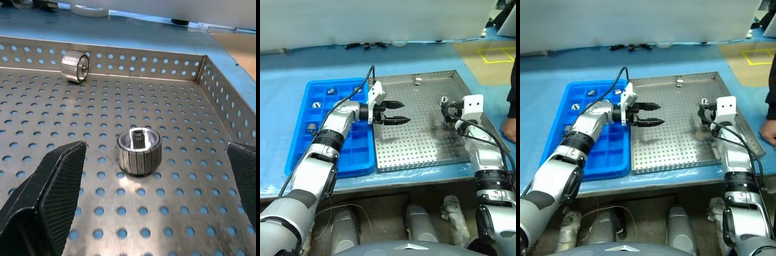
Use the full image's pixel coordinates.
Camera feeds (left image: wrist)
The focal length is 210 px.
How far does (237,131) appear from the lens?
20.4cm

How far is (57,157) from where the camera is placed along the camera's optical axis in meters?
0.078

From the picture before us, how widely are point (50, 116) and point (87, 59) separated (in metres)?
0.101

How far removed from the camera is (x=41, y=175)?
0.226ft

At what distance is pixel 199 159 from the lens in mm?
178

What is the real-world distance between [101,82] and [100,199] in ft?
0.534

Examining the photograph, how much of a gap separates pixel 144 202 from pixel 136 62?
7.77 inches

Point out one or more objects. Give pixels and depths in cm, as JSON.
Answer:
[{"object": "metal rollers", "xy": [139, 151], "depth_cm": 15.0}]

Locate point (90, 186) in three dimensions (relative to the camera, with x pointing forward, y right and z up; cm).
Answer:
(14.7, -2.6, -4.1)

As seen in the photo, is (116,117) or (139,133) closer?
(139,133)

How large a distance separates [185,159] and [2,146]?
149mm

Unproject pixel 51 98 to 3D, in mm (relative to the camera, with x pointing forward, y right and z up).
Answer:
(226, -82, 32)

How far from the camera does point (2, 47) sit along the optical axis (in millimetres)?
260

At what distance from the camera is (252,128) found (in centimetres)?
18.6

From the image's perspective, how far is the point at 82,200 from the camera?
139 millimetres

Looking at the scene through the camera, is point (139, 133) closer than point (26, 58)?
Yes

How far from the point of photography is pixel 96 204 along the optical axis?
0.138 metres

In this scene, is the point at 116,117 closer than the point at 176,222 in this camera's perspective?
No
